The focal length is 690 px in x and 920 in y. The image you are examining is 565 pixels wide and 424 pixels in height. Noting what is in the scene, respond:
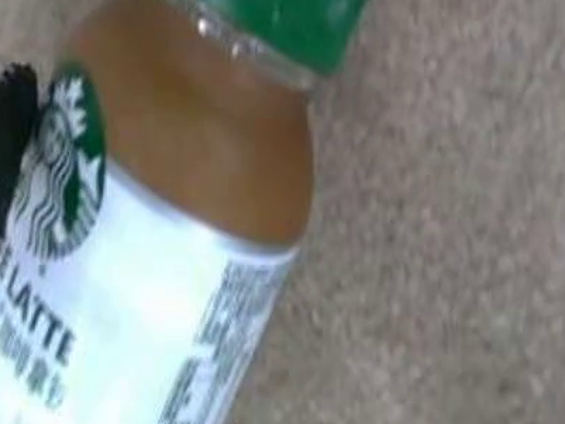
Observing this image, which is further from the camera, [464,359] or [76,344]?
[464,359]

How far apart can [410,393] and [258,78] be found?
8.0 cm

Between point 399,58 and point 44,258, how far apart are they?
8.0cm

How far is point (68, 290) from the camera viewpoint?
11.3 cm

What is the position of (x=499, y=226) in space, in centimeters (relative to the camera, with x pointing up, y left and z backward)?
(-0.2, -4.8, -15.6)

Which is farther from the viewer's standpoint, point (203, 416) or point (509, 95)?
point (509, 95)

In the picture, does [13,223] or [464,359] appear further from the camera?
[464,359]

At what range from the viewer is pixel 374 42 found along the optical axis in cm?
14.9

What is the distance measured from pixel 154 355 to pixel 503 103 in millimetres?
84

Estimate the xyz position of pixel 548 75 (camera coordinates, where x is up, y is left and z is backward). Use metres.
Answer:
(0.022, -0.057, -0.147)

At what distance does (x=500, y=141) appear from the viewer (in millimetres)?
151

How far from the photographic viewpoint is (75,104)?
0.111 m

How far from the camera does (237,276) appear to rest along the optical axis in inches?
4.57

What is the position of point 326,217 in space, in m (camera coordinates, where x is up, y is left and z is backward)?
(-0.001, -0.010, -0.159)

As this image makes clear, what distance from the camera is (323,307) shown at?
0.165 meters

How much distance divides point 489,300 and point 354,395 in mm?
36

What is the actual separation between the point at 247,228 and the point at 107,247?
0.023 meters

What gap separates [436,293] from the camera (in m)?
0.161

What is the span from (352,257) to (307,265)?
1.1 cm

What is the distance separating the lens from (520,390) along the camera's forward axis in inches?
6.48

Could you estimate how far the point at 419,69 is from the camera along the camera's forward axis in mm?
149
